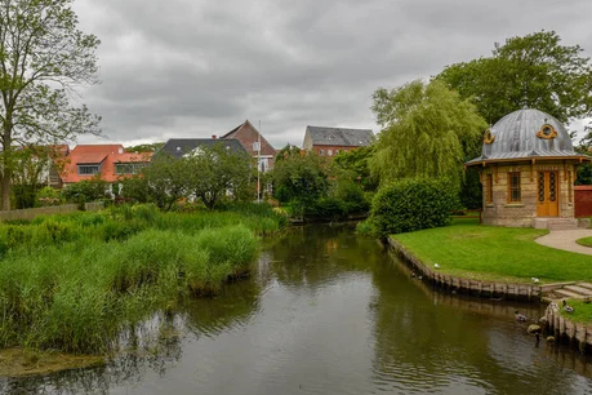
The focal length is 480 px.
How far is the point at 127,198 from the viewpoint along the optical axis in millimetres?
32242

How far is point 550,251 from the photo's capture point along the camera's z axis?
55.5ft

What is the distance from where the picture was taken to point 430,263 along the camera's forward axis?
17599 mm

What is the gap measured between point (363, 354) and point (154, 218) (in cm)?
1597

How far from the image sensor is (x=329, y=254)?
24816 millimetres

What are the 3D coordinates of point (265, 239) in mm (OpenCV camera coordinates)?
(-2047, 2770, 31313)

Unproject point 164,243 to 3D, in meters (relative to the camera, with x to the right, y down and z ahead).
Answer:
(-4.56, 1.59, 16.34)

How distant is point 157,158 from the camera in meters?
31.0

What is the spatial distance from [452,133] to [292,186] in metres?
18.1

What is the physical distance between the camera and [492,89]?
109ft

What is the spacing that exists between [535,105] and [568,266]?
21533 mm

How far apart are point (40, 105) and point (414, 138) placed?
72.5 ft

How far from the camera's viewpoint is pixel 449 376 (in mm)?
8706

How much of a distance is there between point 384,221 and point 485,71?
13.0 metres

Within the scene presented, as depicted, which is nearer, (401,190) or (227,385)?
(227,385)

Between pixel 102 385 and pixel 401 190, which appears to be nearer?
pixel 102 385

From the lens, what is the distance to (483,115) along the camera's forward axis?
3481cm

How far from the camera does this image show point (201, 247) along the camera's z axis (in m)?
17.0

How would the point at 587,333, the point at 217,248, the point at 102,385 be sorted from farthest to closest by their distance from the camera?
the point at 217,248 → the point at 587,333 → the point at 102,385

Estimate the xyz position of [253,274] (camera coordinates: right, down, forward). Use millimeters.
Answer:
(-1709, 3078, 18992)

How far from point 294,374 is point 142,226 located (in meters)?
14.7

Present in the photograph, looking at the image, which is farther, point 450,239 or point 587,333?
point 450,239

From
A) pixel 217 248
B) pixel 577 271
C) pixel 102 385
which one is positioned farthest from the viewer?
pixel 217 248
